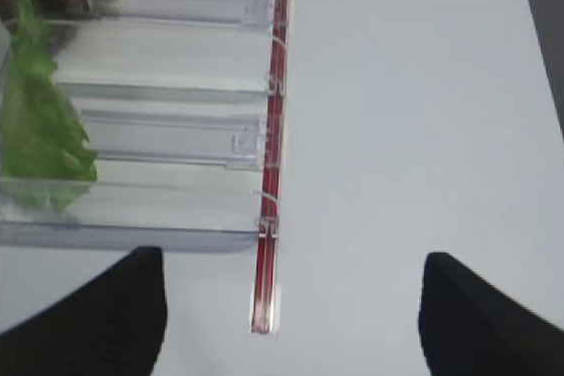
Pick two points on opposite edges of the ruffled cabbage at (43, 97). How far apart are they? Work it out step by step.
Physical span ≈ 10.5 cm
Endpoints: (40, 17), (49, 206)
Span in the image = √((49 - 40)² + (206 - 17)²) = 189 px
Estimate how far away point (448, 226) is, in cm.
30.8
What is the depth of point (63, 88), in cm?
33.7
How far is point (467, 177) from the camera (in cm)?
32.6
